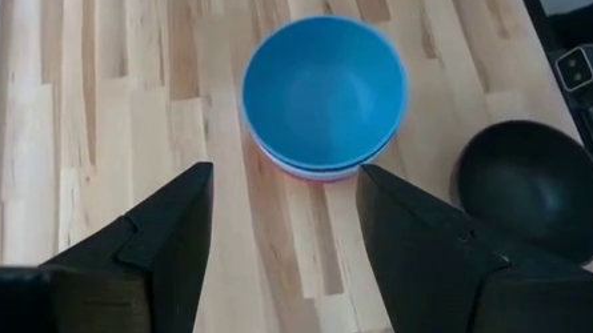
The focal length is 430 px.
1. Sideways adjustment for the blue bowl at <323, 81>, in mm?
Right: 61 mm.
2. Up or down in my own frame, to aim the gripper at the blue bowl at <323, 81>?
Down.
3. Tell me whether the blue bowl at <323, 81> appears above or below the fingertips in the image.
Above.
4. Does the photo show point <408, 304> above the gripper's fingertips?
No.
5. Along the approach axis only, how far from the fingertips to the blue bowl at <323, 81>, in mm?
335 mm.
